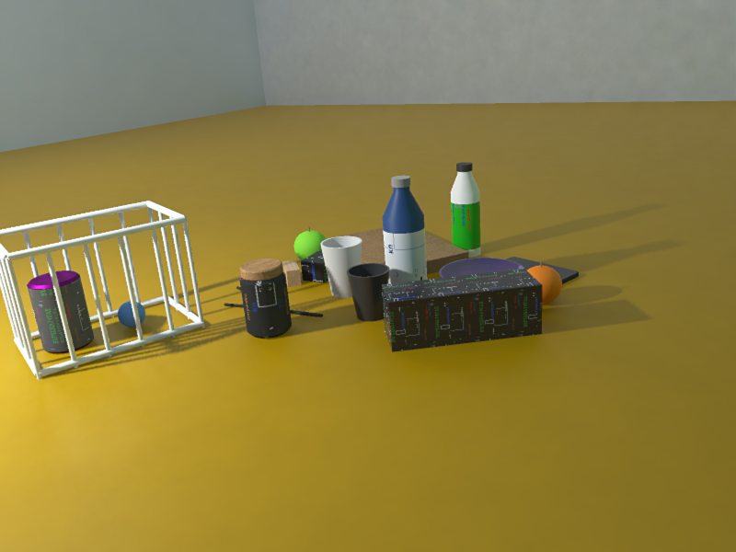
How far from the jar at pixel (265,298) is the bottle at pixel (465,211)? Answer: around 0.466 meters
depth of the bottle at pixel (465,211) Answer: around 1.269 meters
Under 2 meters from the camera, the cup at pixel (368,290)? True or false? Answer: true
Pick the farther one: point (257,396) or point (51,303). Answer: point (51,303)
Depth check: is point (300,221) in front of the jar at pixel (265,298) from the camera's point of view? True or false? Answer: false
